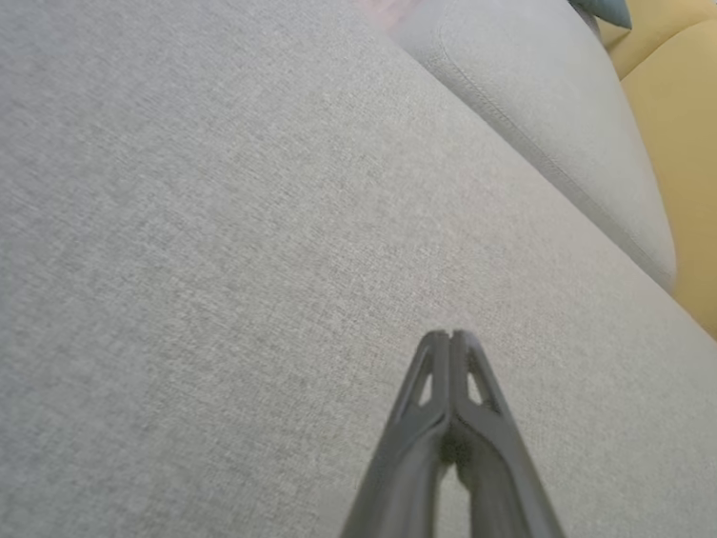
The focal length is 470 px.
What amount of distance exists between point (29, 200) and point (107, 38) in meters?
0.094

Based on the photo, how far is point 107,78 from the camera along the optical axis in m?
0.208

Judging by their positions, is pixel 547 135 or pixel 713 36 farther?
pixel 713 36

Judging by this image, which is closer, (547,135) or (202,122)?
(202,122)

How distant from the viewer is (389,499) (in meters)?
0.061

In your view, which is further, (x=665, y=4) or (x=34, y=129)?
(x=665, y=4)

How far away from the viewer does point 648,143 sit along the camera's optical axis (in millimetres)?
1058

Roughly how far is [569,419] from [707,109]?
1.080m

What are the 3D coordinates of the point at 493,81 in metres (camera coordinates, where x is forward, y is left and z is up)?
(0.587, -0.172, 0.239)

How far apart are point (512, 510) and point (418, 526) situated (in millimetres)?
13

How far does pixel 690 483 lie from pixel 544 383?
0.146 m

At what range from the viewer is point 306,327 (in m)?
0.189

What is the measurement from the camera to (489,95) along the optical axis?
0.578 meters

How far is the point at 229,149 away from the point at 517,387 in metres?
0.177

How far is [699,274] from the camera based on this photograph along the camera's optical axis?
0.696 m

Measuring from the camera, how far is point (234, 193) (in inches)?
8.11

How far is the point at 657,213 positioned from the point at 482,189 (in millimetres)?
566

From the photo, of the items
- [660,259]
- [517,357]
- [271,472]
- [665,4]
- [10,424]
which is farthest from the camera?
[665,4]

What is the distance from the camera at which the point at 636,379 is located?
0.295 metres

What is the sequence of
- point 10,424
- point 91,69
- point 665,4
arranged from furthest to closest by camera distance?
point 665,4 → point 91,69 → point 10,424

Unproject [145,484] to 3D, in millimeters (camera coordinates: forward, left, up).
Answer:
(140, 60, -62)

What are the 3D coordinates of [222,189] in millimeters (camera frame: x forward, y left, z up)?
(204, 54, 32)

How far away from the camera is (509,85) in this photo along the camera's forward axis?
59.8cm
